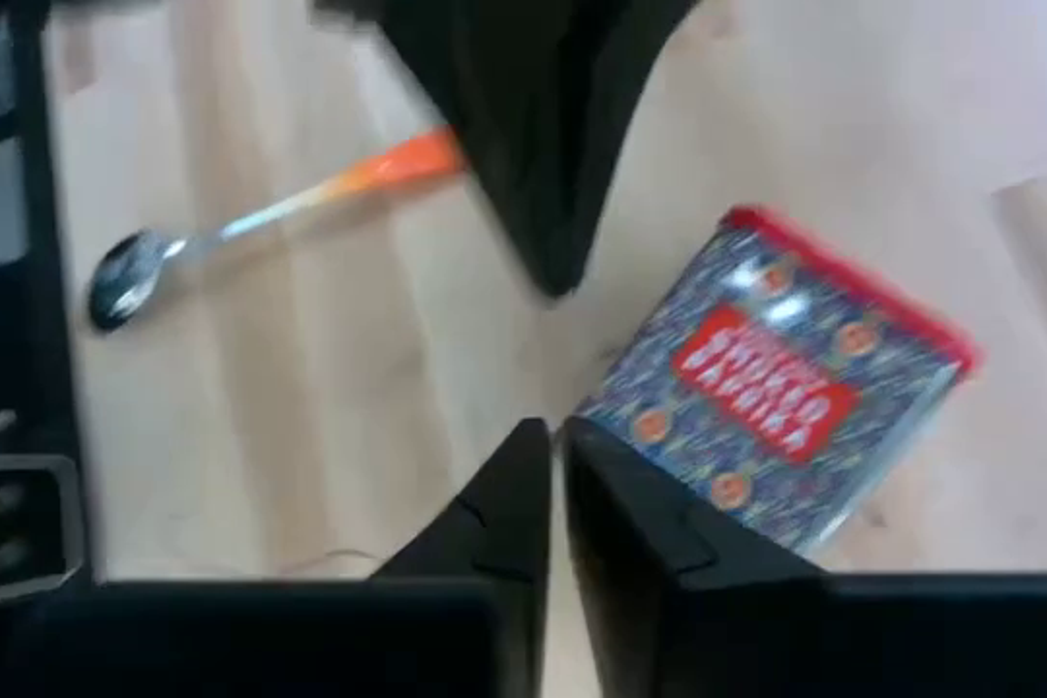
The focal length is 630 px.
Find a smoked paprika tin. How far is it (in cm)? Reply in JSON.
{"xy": [778, 379], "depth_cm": 14.4}
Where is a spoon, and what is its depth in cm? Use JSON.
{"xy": [132, 268], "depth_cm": 23.3}
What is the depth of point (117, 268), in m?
0.23
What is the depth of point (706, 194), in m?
0.20
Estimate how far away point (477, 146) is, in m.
0.12
